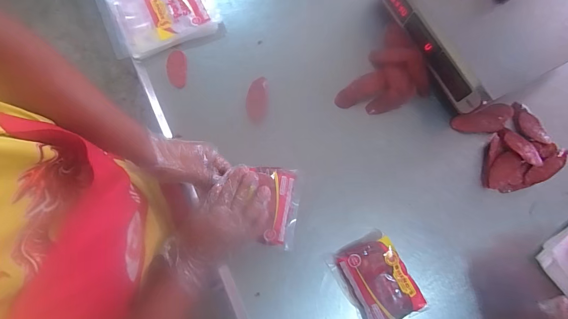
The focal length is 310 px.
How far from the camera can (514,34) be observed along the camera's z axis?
56.7 cm

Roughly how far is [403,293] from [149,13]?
73.5 cm

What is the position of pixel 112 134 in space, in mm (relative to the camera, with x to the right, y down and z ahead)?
(-251, -37, 451)

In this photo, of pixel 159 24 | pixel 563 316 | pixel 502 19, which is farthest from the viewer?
pixel 159 24

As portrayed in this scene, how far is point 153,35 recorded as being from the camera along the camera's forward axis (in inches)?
25.82

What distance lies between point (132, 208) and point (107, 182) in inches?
2.12

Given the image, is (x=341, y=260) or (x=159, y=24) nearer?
(x=341, y=260)

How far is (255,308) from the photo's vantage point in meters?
0.545

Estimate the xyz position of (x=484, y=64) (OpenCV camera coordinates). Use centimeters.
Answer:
(39.1, -18.5, 60.3)

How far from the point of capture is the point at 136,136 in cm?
46.8

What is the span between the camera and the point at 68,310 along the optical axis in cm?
27.0

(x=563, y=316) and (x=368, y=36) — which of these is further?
(x=368, y=36)

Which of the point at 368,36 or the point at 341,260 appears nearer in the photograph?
the point at 341,260

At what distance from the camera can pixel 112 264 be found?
32.7 centimetres

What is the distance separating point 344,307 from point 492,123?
45.4cm

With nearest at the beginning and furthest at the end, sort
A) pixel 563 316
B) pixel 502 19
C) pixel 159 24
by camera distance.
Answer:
pixel 563 316 → pixel 502 19 → pixel 159 24

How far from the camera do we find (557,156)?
56.8cm

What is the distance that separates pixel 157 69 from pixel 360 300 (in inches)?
23.62

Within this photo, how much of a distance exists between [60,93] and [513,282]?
31.08 inches

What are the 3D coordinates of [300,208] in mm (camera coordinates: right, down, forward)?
(31, 94, 591)

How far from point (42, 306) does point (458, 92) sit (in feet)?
2.194

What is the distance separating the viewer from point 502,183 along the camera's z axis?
569 mm

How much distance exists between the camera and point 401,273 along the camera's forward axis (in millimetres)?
524
